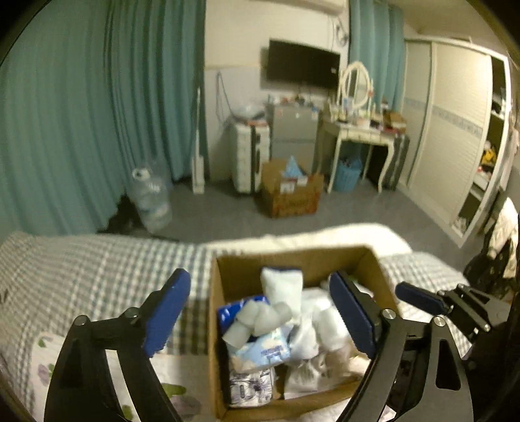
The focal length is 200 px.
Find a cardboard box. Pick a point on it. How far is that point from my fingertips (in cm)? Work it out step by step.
Where the fingertips would meet: pixel (257, 270), depth ≈ 13.1 cm
Cardboard box: pixel (286, 197), depth ≈ 140.8 cm
Forward = object depth - fingertip depth = 140.8 - 13.1 = 127.7 cm
Right of the fingertips ≈ 19.8 cm
Down from the fingertips ≈ -18.6 cm
Distance = sqrt(forward^2 + right^2 + down^2) = sqrt(127.7^2 + 19.8^2 + (-18.6)^2) = 130.6 cm
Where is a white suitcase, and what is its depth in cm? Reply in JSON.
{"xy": [250, 141], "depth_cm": 141.8}
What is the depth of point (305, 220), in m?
1.513
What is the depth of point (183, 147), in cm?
176.7
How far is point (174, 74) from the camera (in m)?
1.337
